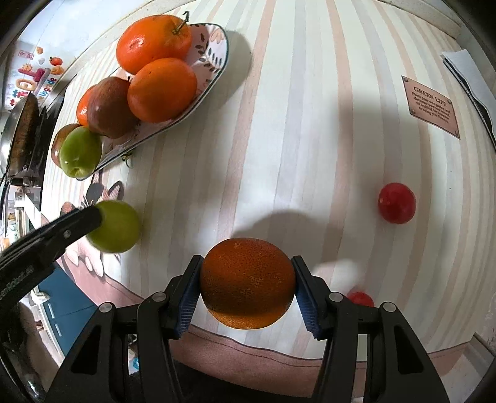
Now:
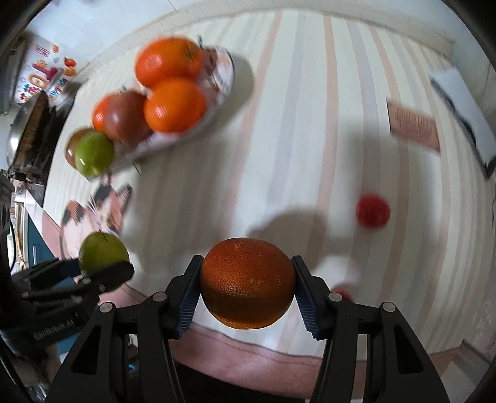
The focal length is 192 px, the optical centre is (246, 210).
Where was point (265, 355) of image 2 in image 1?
[278, 359]
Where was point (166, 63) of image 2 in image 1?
[148, 43]
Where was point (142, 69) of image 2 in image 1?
[124, 53]
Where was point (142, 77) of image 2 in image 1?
[123, 62]
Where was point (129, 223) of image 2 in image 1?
hidden
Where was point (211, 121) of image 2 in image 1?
[205, 104]
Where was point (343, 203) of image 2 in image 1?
[363, 194]
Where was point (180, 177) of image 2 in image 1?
[173, 170]
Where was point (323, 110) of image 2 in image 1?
[334, 86]
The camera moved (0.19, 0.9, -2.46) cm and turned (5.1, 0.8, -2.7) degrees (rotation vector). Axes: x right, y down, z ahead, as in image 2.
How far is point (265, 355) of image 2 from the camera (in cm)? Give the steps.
Same point in image 1: (278, 359)
Lens distortion: too large to triangulate
Depth by eye ≈ 14.8 cm
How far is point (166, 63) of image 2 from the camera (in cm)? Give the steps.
Same point in image 1: (148, 43)
Lens distortion: too large to triangulate
Depth by eye ≈ 13.9 cm
